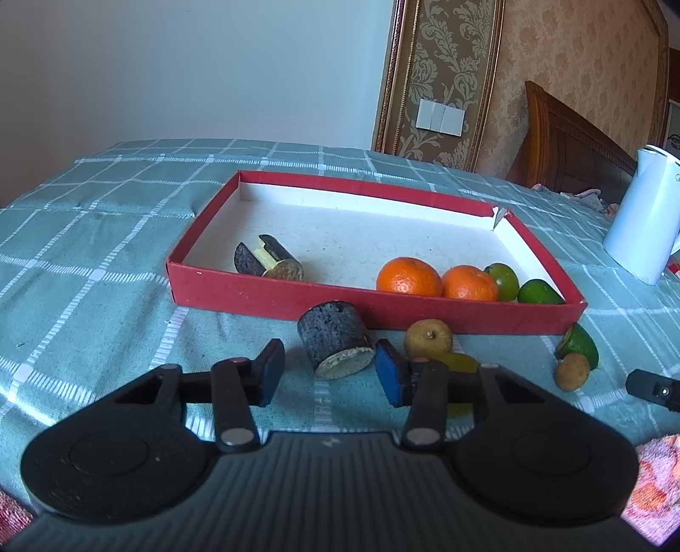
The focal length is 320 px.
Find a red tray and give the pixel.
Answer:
(272, 297)

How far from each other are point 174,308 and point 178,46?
2.555ft

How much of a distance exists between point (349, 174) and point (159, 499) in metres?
0.475

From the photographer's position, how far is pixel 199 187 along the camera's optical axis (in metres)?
0.362

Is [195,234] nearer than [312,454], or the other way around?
[312,454]

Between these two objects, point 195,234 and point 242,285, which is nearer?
point 242,285

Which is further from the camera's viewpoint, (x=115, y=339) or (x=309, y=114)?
(x=309, y=114)

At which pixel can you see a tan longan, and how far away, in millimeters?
(427, 338), 166 millimeters

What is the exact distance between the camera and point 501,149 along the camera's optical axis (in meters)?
1.036

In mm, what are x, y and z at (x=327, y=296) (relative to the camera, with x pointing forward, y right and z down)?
(178, -2, 16)

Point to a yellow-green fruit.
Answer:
(459, 363)

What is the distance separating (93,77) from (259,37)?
1.539 ft

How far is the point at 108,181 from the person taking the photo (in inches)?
14.14

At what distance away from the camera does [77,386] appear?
0.121m

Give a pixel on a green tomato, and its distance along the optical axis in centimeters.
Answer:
(503, 280), 22.2 centimeters

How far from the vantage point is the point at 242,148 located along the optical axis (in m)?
0.548

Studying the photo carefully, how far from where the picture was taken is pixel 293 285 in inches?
6.82

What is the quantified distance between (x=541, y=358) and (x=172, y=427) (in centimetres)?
23.4

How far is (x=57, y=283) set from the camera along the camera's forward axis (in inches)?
7.14

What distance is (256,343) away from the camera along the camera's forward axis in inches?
6.97

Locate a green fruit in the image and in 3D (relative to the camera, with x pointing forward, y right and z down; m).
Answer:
(539, 292), at (0.208, 0.164, 0.019)

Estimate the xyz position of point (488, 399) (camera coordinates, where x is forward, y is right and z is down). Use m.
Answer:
(0.073, 0.043, 0.036)

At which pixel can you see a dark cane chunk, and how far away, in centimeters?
[335,339], 14.7 centimeters
